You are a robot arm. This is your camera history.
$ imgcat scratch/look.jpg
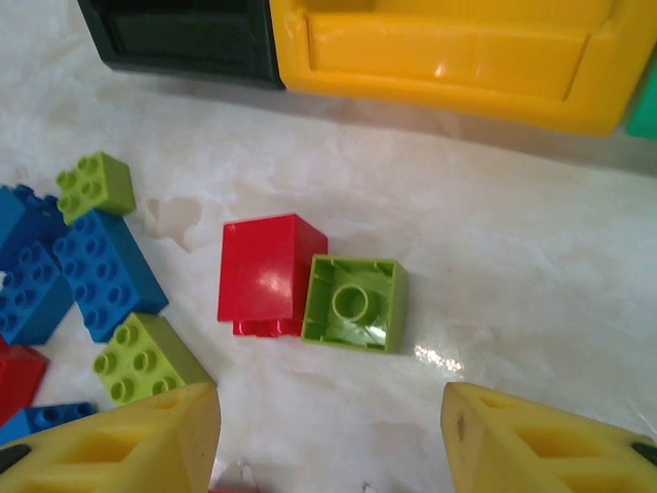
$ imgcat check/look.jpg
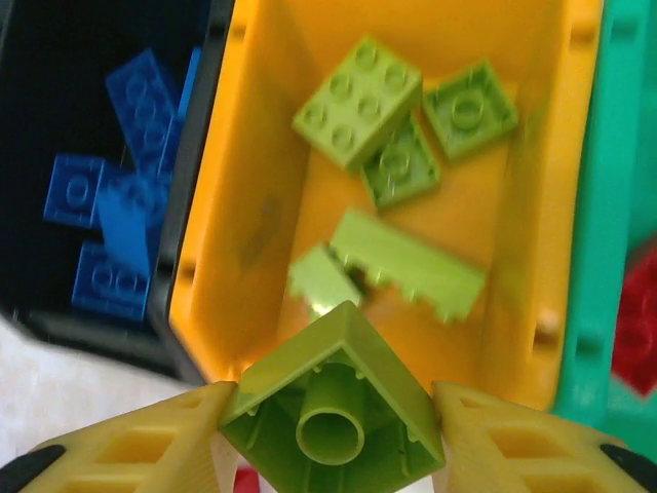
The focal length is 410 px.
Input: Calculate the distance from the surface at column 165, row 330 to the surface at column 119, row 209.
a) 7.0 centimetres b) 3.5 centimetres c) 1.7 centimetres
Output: a)
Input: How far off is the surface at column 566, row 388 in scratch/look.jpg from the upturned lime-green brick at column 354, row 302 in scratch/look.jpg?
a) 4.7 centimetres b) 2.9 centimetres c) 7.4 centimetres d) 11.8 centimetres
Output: c)
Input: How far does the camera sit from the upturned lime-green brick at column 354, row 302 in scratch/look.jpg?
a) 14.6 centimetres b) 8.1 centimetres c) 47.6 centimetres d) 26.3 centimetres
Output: a)
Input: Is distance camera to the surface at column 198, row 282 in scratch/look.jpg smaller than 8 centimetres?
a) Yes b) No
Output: b)
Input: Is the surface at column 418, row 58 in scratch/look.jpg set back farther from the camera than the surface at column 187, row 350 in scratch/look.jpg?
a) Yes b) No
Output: b)
